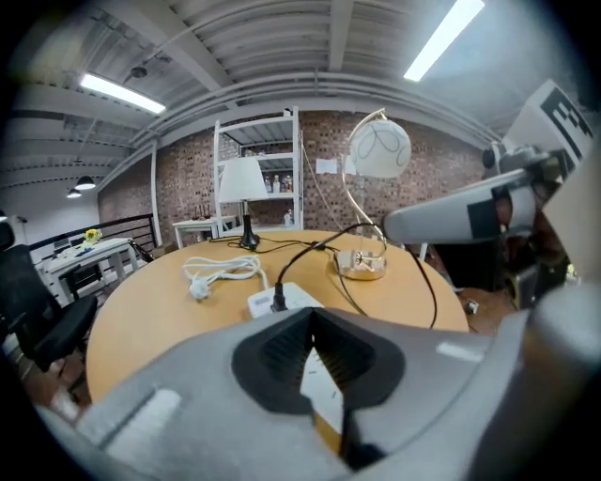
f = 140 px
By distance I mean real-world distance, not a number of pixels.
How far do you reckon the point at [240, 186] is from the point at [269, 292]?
The distance is about 16 in.

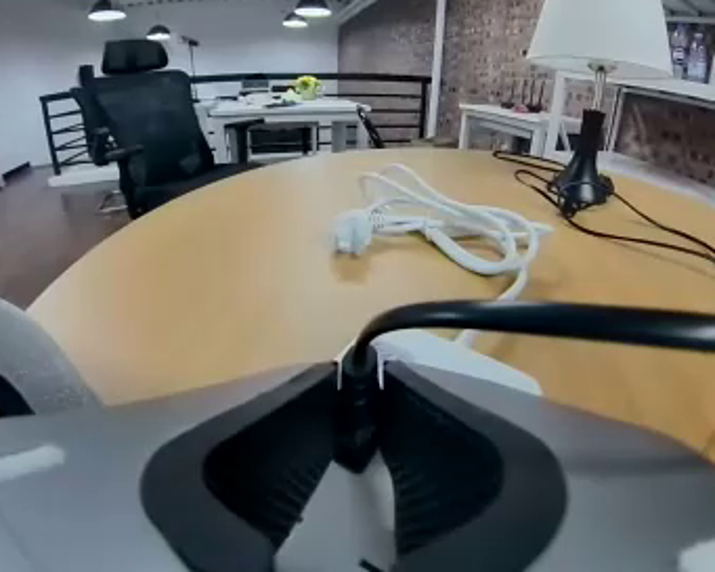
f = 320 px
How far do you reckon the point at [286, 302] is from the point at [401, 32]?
The distance is about 167 in.

